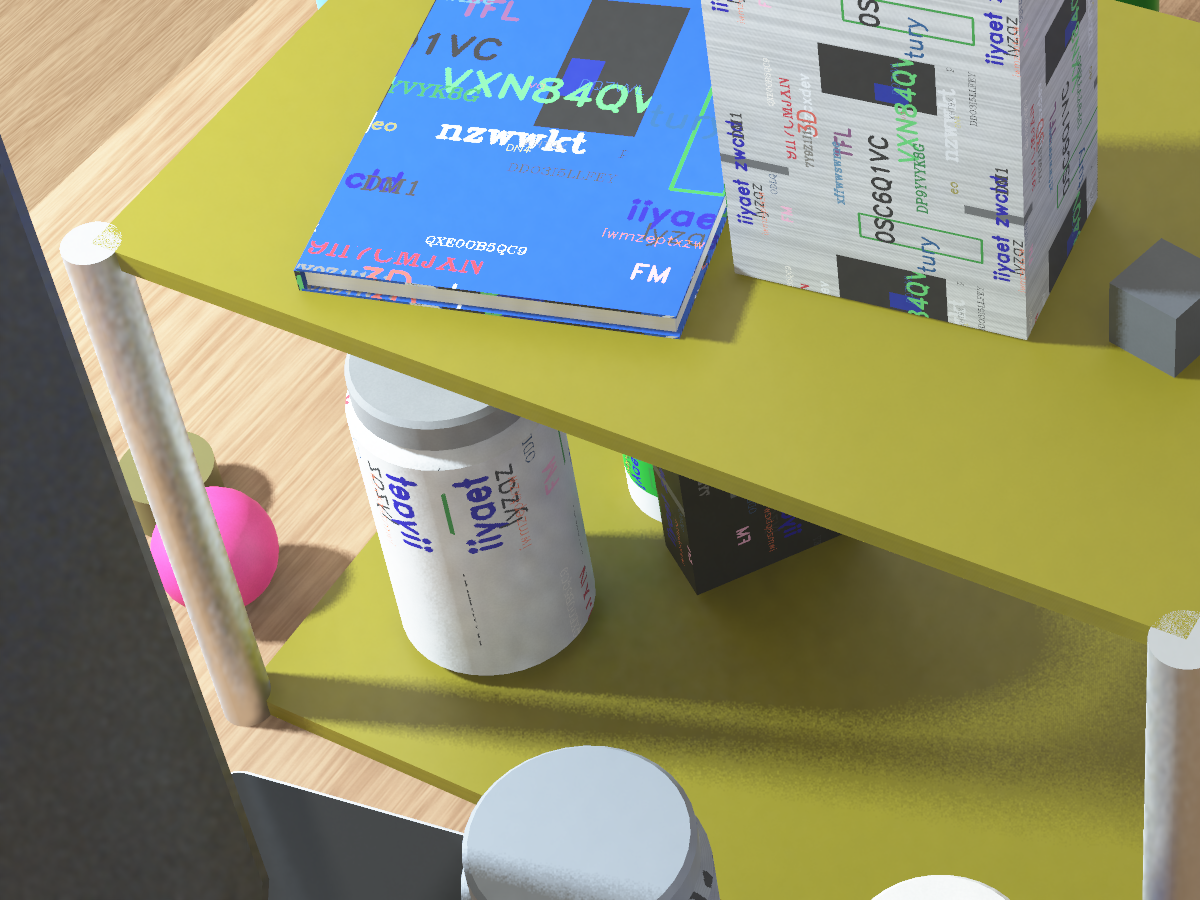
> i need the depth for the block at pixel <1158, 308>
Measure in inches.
33.0
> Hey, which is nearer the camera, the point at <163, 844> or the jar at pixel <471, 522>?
point at <163, 844>
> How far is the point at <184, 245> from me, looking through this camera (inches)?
37.3
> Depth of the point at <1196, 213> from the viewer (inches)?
35.4
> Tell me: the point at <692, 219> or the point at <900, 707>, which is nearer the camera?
point at <692, 219>
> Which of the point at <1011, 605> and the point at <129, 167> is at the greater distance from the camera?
point at <129, 167>
